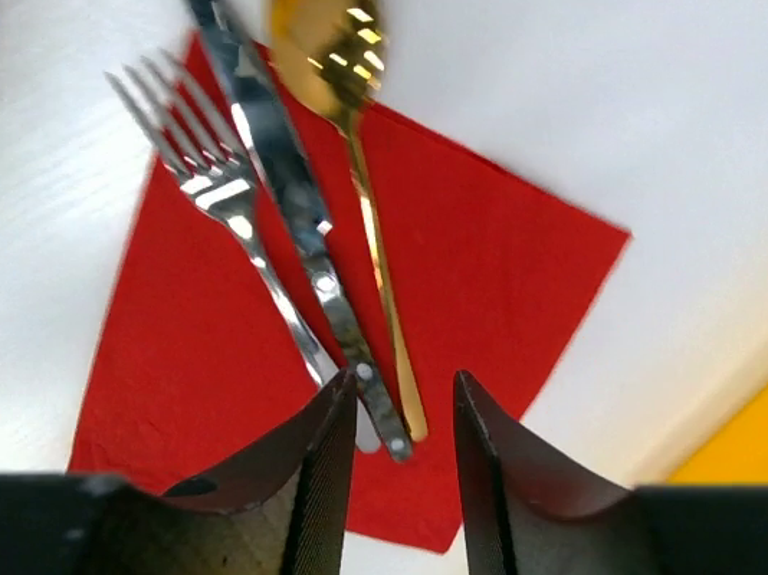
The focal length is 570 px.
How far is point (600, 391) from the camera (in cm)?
29.5
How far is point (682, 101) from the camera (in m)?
0.231
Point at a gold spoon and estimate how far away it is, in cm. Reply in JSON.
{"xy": [328, 40], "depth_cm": 17.8}
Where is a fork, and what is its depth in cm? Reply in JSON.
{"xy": [213, 170], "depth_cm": 20.3}
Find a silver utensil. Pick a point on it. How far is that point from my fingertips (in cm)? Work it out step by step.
Where the fingertips would meet: at (401, 381), depth: about 14.9 cm
Silver utensil: at (268, 132), depth: about 20.0 cm
Forward = object depth - fingertip depth = 20.0 - 14.9 = 5.1 cm
Right of the fingertips: about -4.9 cm
Down from the fingertips: about -8.2 cm
Straight-line distance = sqrt(forward^2 + right^2 + down^2) = sqrt(5.1^2 + (-4.9)^2 + (-8.2)^2) = 10.8 cm
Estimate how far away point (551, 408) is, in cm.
29.3
